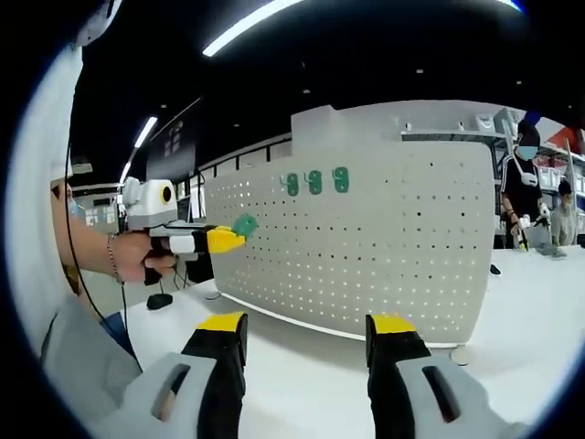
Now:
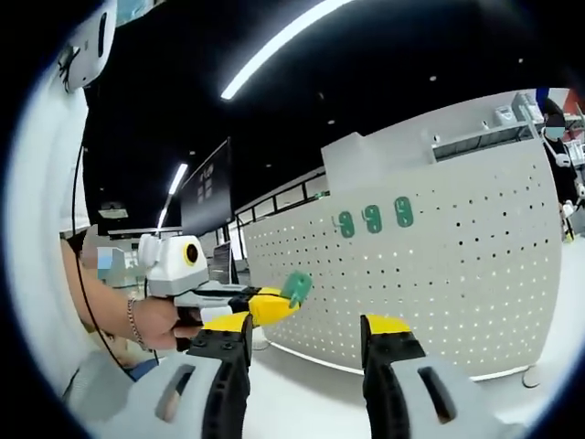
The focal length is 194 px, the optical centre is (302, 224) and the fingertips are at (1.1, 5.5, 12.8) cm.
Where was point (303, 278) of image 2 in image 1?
[250, 220]
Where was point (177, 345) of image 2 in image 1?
[145, 275]
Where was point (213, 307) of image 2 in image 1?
[180, 236]
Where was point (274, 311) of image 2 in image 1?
[225, 240]
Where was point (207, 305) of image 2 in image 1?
[175, 233]
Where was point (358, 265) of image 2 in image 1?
[299, 221]
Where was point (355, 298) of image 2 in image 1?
[294, 251]
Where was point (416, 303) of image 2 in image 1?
[346, 261]
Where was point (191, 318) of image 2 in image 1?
[161, 247]
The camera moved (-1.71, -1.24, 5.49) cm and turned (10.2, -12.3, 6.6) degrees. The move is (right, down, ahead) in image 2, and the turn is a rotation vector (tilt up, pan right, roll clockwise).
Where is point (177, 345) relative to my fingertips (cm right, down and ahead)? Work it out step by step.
In image 1: (145, 275)
Lens distortion: too large to triangulate
Depth by eye ≈ 17.9 cm
Right of the camera ≈ -16.6 cm
Down from the camera ≈ 16.0 cm
From the fingertips = (right, down, depth) - fingertips = (-16.6, 16.0, 17.9) - (1.1, 5.5, 12.8) = (-17.7, 10.5, 5.1) cm
Between the fingers? no
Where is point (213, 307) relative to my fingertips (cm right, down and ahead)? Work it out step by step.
In image 1: (180, 236)
Lens distortion: too large to triangulate
Depth by eye ≈ 15.9 cm
Right of the camera ≈ -8.6 cm
Down from the camera ≈ 8.0 cm
From the fingertips = (right, down, depth) - fingertips = (-8.6, 8.0, 15.9) - (1.1, 5.5, 12.8) = (-9.7, 2.5, 3.1) cm
Between the fingers? no
